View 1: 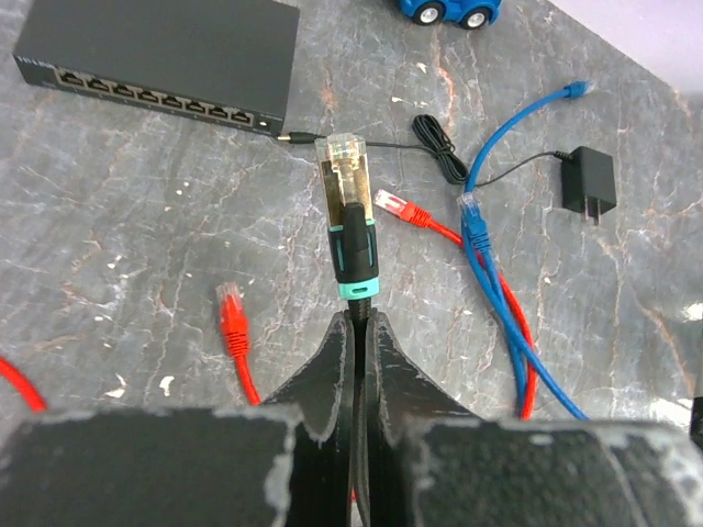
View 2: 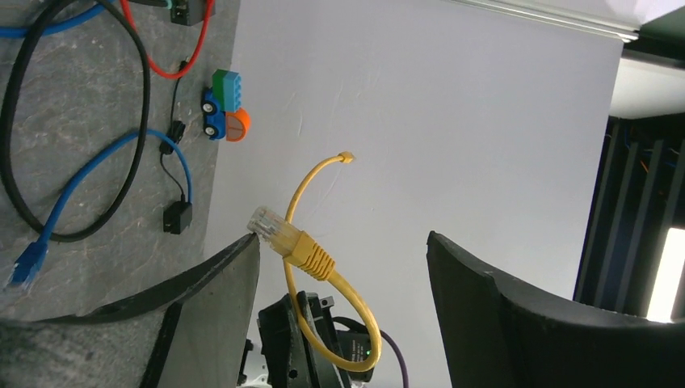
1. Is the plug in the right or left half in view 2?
left
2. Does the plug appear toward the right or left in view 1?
right
